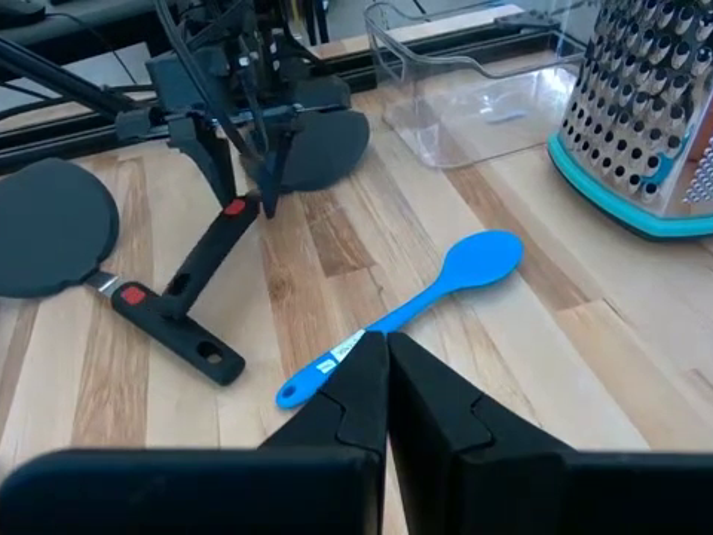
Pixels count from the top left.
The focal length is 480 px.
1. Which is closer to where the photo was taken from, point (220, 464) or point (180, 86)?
point (220, 464)
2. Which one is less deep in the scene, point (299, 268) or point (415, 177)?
point (299, 268)
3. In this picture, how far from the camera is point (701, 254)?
34.1 centimetres
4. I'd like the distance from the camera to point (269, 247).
39.1 centimetres
